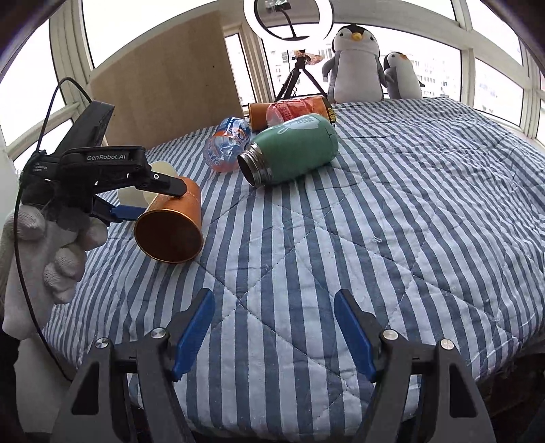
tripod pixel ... (291, 81)
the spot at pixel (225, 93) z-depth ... 20 in
